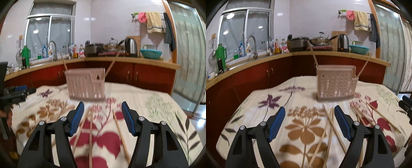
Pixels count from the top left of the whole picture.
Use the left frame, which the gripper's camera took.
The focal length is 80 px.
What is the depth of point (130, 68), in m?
0.670
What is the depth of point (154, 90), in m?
0.570
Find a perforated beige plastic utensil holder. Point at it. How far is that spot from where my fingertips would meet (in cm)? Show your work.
Where the fingertips would meet: at (103, 105), depth ≈ 12.9 cm
Perforated beige plastic utensil holder: at (85, 86), depth ≈ 33.9 cm
Forward = object depth − fingertip depth = 33.9 − 12.9 = 21.0 cm
Right of the fingertips ≈ -7.7 cm
Down from the fingertips ≈ -2.4 cm
Total distance = √(forward² + right² + down²) = √(21.0² + (-7.7)² + (-2.4)²) = 22.5 cm
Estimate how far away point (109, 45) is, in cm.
97.1
